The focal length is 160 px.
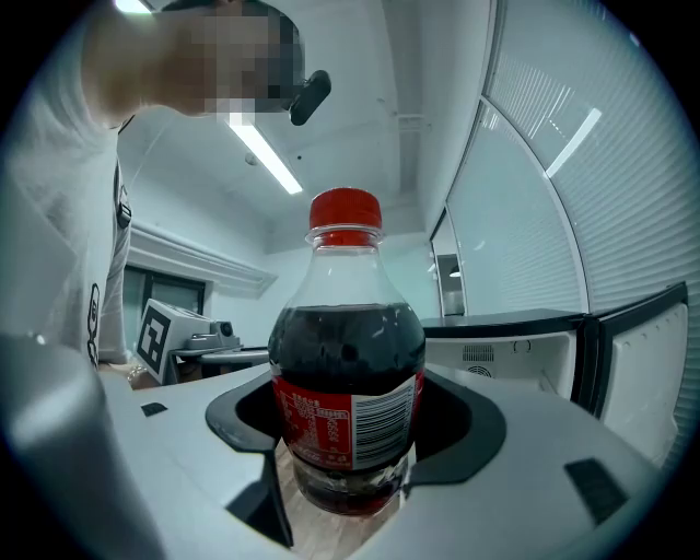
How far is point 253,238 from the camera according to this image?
2614mm

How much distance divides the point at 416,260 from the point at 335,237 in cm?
236.5

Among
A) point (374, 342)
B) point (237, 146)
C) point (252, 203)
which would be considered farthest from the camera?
point (252, 203)

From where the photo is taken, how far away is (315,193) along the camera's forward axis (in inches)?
100.30

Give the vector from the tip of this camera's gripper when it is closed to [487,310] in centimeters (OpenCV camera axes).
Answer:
(93.2, 16.6, 81.9)

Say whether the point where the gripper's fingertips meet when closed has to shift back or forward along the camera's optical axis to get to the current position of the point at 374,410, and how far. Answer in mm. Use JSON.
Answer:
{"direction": "back", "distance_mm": 50}

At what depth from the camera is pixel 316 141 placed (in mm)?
1697

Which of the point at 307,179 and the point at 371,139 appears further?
the point at 307,179

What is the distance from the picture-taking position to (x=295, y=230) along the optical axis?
2.867 m

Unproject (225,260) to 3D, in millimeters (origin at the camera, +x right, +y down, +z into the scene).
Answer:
(-1676, -228, 1900)

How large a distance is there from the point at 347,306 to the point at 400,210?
2.785m

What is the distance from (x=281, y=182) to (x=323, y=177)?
88.3cm

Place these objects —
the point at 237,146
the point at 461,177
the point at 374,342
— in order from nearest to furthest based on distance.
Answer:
1. the point at 374,342
2. the point at 461,177
3. the point at 237,146

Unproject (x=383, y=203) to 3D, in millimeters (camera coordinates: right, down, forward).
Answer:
(539, -1232, 2591)

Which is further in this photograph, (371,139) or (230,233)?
(230,233)

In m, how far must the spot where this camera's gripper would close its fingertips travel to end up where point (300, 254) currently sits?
2.798

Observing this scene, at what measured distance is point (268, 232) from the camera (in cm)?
298.0

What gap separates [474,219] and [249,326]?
3.246 meters

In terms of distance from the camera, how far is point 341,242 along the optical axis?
79mm

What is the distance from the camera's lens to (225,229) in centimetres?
209.0

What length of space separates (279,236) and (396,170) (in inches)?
91.74

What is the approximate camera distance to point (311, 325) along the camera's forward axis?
66mm

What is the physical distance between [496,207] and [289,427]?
119.0 centimetres

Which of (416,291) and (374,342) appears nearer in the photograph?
(374,342)

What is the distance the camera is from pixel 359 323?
0.065 meters

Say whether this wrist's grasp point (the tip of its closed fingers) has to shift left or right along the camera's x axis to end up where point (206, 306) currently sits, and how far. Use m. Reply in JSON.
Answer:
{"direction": "left", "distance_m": 2.048}

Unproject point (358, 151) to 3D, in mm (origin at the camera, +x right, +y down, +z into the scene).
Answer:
(96, -1692, 1895)
